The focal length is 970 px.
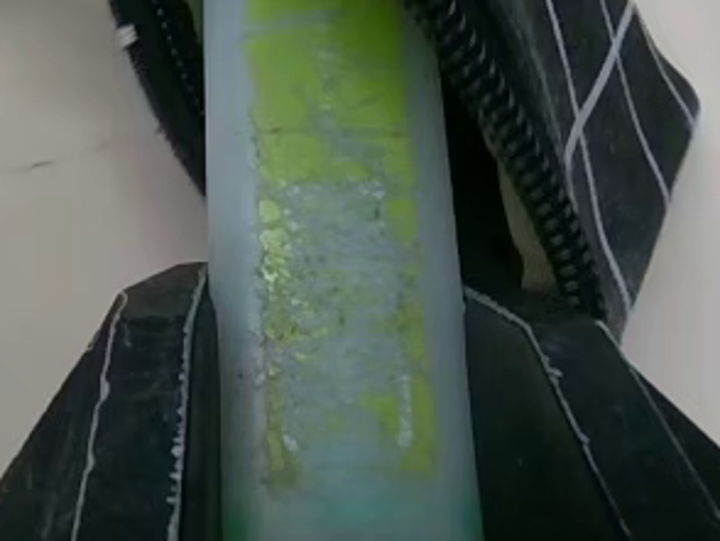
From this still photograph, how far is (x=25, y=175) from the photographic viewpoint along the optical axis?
0.141 meters

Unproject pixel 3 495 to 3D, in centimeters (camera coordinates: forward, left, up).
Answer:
(6.5, 2.4, -1.5)

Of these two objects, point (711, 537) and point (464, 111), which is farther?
point (464, 111)

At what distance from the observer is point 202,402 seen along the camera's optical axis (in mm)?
77

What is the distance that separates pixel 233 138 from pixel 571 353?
37 millimetres

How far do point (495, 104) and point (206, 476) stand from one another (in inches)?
1.65

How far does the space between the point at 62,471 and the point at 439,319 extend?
0.040 meters

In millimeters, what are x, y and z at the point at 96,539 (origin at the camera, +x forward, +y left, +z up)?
(60, 16, -17)

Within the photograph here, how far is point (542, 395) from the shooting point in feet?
0.253

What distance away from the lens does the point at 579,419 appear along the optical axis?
0.072m

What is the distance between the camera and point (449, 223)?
0.312 ft

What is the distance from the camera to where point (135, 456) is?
2.61 inches

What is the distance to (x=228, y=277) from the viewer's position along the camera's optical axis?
92mm

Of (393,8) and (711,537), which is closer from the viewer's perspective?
(711,537)

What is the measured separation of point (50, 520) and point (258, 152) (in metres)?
0.041

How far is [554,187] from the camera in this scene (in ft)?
0.310

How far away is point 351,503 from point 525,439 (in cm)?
1.7

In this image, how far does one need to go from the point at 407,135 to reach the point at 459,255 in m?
0.013

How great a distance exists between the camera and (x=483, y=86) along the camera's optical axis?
89 millimetres

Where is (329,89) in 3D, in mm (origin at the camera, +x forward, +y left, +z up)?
(93, 3, 18)
